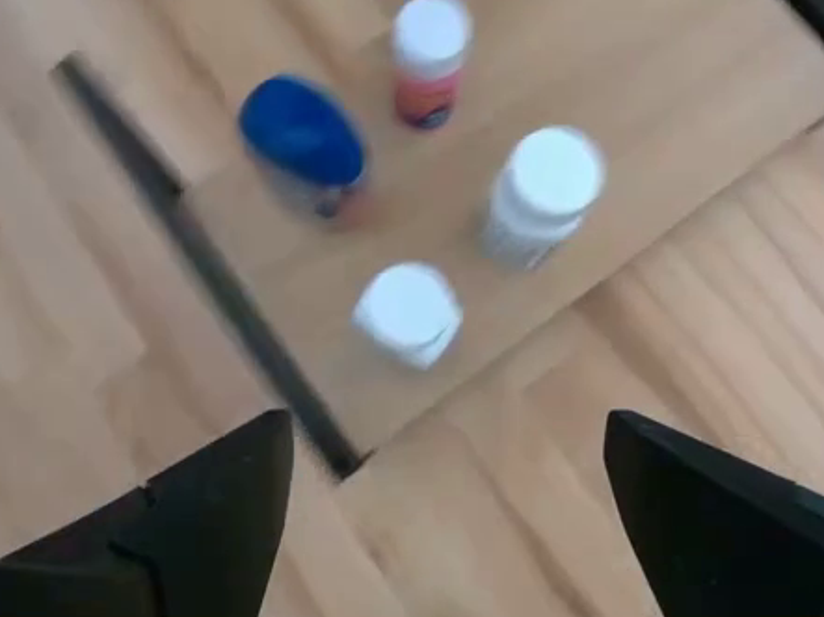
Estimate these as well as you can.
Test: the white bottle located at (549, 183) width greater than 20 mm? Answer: yep
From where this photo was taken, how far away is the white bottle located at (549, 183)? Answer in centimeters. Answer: 28 cm, roughly.
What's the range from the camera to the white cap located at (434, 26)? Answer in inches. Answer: Depth: 12 in.
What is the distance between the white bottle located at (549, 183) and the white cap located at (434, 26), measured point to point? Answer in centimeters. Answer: Approximately 11 cm.
